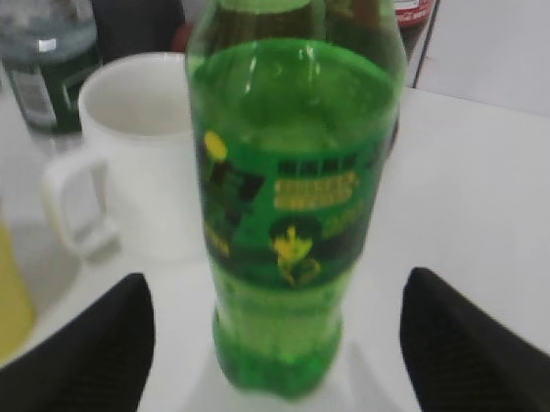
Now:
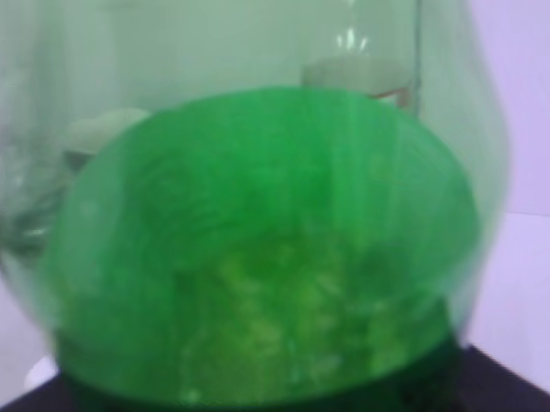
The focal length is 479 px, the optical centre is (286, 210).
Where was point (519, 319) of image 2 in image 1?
[500, 207]
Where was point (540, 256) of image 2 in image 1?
[530, 162]
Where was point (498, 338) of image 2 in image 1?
[478, 219]
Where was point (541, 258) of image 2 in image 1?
[530, 164]
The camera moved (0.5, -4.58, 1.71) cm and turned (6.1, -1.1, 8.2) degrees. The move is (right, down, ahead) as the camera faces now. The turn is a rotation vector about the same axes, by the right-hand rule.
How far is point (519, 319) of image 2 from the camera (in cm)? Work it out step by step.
Match in image 1: (500, 207)
Lens distortion: small
Corrected for the turn = (500, 207) rotated by (-6.1, 1.1, -8.2) degrees = (512, 227)
Parallax in y = 227 - 319 = -92 px
Pixels from centre = 227 - 210 = 17 px
Depth = (focal length × move down - pixels from centre × move ahead) / parallax = (479 × (-4.58) - 17 × 1.71) / (-92) = (-2193.82 - 29.07) / (-92) = -2222.89 / (-92) = 24.2 cm
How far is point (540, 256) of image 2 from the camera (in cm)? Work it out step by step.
Match in image 1: (530, 162)
Lens distortion: small
Corrected for the turn = (530, 162) rotated by (-6.1, 1.1, -8.2) degrees = (534, 178)
Parallax in y = 178 - 256 = -78 px
Pixels from centre = 178 - 210 = -32 px
Depth = (focal length × move down - pixels from centre × move ahead) / parallax = (479 × (-4.58) - (-32) × 1.71) / (-78) = (-2193.82 - (-54.72)) / (-78) = -2139.1 / (-78) = 27.4 cm
